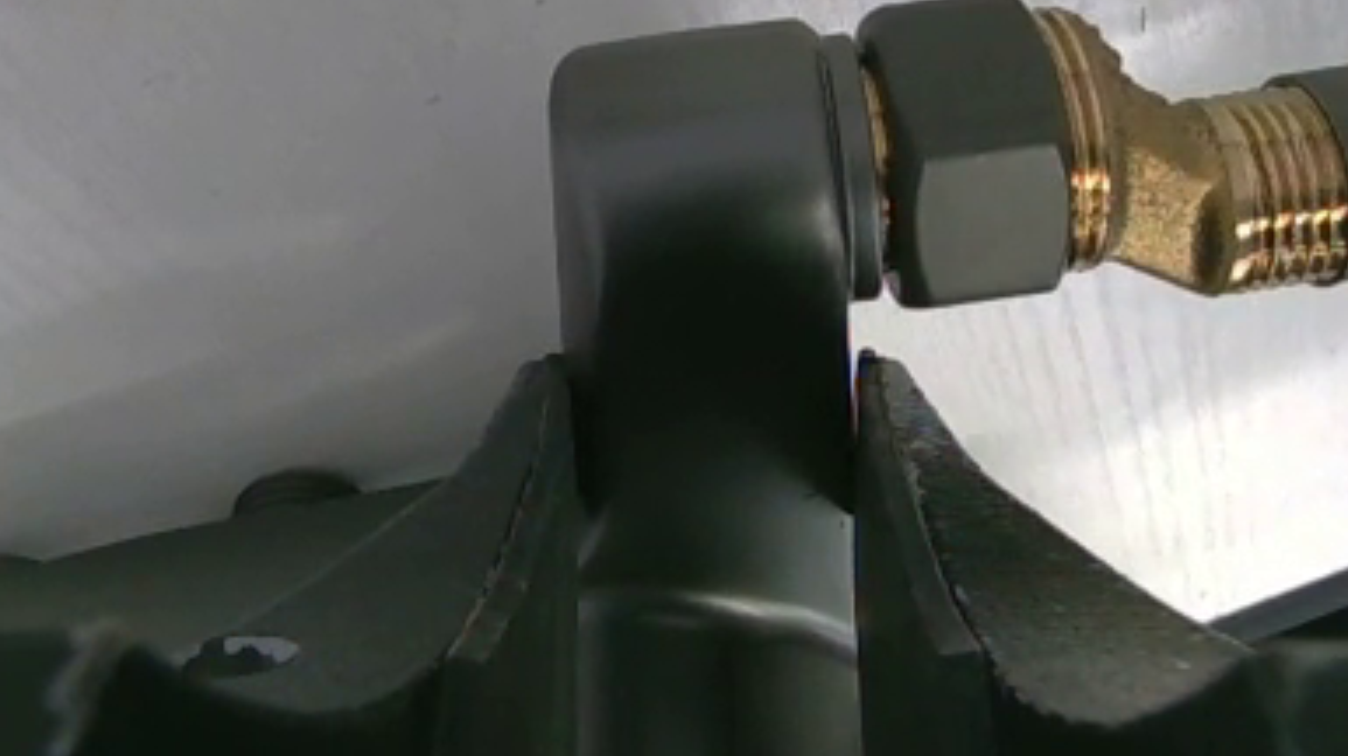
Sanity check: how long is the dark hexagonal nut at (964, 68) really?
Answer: 27mm
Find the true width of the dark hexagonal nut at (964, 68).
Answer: 15mm
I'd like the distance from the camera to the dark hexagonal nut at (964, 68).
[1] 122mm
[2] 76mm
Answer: [1] 122mm
